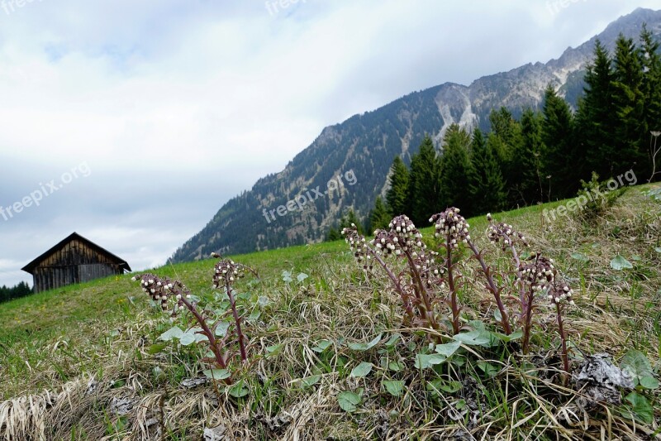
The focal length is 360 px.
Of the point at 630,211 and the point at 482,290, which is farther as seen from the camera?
the point at 630,211

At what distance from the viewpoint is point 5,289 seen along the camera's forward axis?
2088 inches

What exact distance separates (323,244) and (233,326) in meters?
15.9

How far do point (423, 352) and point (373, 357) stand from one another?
1.38 feet

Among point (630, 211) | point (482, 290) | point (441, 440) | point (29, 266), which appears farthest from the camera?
point (29, 266)

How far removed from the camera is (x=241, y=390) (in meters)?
2.38

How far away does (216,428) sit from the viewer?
2195 millimetres

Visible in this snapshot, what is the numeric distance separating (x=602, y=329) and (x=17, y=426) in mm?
4035

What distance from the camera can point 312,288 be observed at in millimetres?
3770

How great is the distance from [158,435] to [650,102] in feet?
131

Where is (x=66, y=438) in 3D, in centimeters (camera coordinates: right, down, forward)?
(-178, 146, 242)

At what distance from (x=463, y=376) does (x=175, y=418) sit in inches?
72.9

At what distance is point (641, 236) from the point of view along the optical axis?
4570mm

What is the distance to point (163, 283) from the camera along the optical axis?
2.38 metres

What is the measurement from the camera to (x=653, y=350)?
2225mm

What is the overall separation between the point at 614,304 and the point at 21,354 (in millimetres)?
6089

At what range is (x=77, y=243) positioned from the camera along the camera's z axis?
2994 centimetres

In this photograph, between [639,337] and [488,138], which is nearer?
[639,337]

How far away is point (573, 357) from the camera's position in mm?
2051

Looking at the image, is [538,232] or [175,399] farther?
[538,232]

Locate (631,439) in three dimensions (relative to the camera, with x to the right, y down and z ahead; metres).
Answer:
(1.38, 1.01, 1.66)

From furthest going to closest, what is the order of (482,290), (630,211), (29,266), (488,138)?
(488,138)
(29,266)
(630,211)
(482,290)

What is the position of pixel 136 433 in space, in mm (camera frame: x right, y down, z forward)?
(-1207, 1328, 2242)
